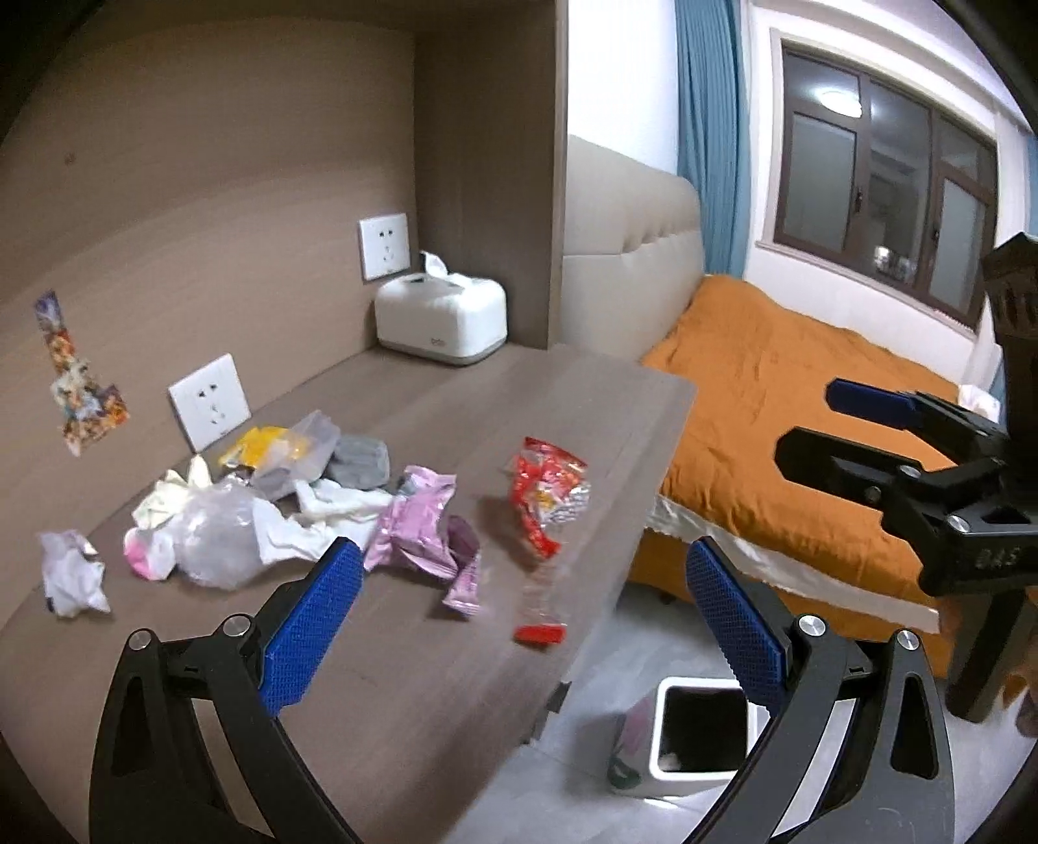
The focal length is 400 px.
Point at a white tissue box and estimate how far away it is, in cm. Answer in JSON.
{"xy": [430, 317], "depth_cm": 47.0}
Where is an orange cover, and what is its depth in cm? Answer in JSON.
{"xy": [762, 364], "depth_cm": 113.4}
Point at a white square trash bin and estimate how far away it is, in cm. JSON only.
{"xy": [689, 733], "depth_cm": 59.5}
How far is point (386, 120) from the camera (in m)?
0.399
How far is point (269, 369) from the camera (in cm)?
41.5
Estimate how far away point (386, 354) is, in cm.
52.9
